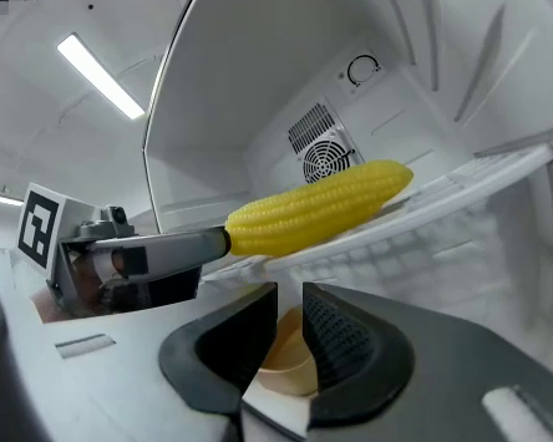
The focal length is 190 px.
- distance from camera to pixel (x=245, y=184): 392mm
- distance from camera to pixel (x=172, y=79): 171mm
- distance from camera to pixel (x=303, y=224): 129mm
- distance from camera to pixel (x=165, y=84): 174mm
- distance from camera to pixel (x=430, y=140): 167mm
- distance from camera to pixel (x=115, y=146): 1904mm
